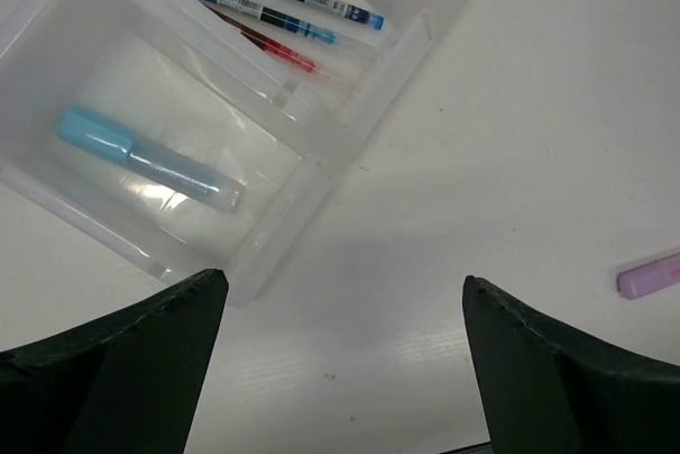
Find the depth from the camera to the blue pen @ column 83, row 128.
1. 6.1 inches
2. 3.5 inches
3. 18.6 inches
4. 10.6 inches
4. 10.6 inches
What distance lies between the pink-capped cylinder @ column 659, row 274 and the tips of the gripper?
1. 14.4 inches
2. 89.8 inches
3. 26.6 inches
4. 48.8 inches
1. 14.4 inches
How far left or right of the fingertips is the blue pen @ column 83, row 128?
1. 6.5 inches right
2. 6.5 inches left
2. 6.5 inches left
